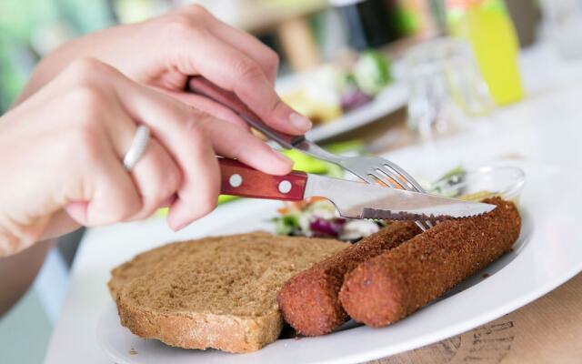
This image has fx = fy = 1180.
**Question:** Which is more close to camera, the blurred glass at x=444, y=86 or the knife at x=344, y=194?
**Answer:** The knife is closest.

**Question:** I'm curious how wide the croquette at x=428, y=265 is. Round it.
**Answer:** Probably around 3 centimetres.

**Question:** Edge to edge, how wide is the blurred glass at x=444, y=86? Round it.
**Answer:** About 8 centimetres.

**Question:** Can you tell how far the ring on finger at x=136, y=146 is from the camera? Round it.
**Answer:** 51 centimetres, roughly.

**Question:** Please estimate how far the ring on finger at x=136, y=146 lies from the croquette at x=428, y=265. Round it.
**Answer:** Approximately 15 centimetres.

